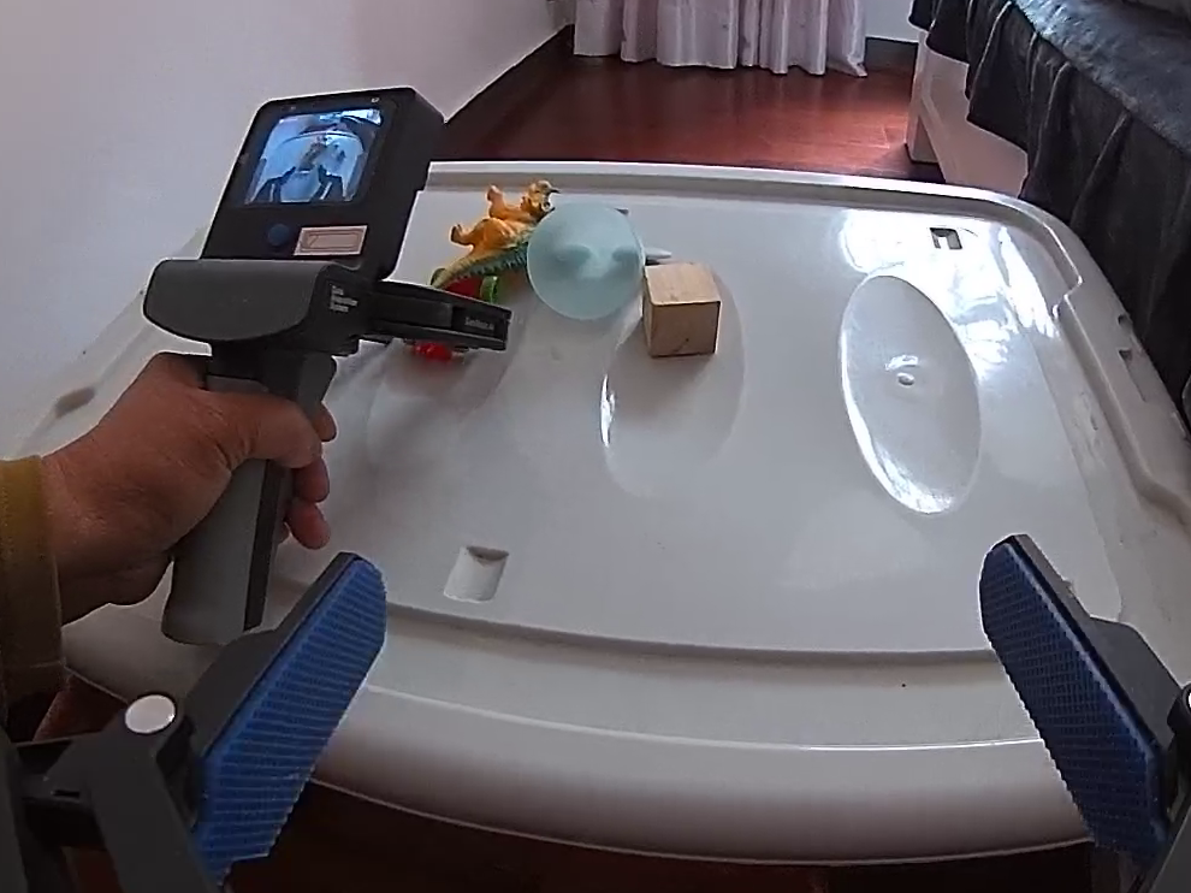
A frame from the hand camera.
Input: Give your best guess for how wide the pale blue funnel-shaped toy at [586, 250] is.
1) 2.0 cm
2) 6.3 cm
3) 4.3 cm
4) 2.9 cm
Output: 2
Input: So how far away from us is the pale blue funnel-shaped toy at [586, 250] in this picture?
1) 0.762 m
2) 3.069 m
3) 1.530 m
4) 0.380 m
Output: 4
